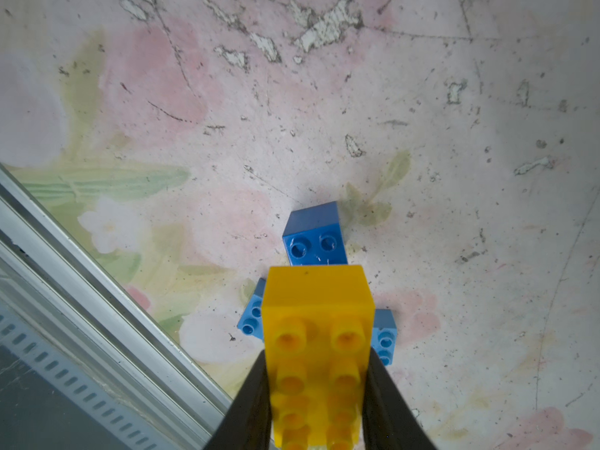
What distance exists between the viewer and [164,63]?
0.149 metres

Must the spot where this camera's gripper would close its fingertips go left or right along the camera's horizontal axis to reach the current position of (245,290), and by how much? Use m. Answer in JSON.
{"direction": "left", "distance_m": 0.047}

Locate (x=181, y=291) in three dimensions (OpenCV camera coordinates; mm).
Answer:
(-92, 48, 203)

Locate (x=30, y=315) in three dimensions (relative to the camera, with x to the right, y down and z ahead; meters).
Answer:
(-0.220, 0.069, 0.220)

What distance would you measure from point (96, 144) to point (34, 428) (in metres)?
0.291

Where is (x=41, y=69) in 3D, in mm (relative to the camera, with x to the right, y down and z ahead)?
(-153, -86, 157)

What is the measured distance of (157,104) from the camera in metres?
0.157

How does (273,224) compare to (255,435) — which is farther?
(273,224)

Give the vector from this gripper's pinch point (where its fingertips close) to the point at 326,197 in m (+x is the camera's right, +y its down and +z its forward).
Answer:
(0.012, -0.066, 0.071)

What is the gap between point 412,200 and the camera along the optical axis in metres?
0.161

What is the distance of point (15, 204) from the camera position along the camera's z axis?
190 millimetres

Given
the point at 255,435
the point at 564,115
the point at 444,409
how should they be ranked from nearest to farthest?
1. the point at 255,435
2. the point at 564,115
3. the point at 444,409

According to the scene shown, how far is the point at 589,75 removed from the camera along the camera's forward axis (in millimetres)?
128

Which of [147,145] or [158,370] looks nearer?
[147,145]

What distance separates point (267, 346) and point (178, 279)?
15.0 cm

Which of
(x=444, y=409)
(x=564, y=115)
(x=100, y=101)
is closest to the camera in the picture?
(x=564, y=115)

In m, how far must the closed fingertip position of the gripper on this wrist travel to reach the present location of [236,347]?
0.144

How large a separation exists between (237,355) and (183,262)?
8.9cm

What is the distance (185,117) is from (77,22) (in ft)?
0.235

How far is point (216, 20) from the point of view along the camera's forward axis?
0.456 ft

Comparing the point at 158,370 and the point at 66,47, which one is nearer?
the point at 66,47

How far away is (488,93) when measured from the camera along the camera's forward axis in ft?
0.448

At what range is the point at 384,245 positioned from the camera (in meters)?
0.174

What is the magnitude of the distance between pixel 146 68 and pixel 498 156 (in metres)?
0.215

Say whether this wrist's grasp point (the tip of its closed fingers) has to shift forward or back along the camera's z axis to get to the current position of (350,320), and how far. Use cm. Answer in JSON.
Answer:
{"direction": "back", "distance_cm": 2.4}

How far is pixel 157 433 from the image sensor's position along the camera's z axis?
0.258 meters

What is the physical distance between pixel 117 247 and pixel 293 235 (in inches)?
5.68
